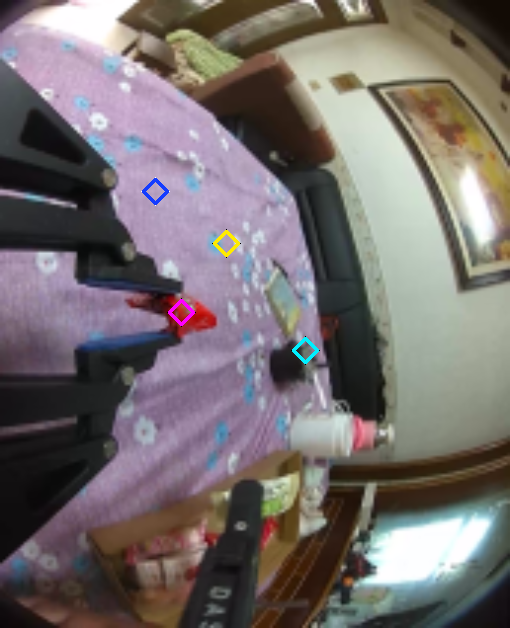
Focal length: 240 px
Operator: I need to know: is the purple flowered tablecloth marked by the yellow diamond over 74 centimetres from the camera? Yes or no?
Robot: no
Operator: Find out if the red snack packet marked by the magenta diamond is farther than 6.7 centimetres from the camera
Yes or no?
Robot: yes
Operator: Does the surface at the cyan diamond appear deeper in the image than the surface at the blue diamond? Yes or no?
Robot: yes
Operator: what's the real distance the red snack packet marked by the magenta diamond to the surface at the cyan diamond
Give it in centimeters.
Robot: approx. 28.3 centimetres
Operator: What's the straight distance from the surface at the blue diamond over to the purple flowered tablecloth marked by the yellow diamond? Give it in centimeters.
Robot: approx. 12.3 centimetres
